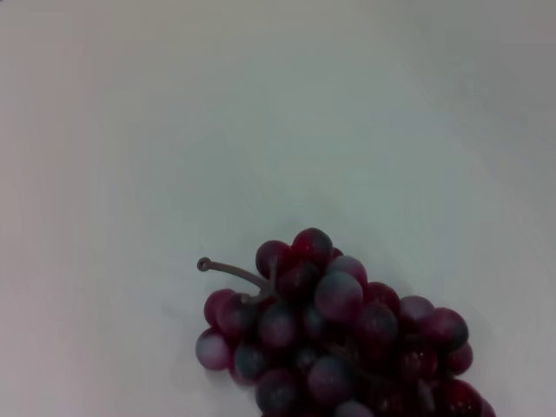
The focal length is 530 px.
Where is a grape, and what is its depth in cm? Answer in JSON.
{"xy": [339, 347], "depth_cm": 20.2}
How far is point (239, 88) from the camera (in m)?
0.31
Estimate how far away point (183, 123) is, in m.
0.30
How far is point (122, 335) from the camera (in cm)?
24.9
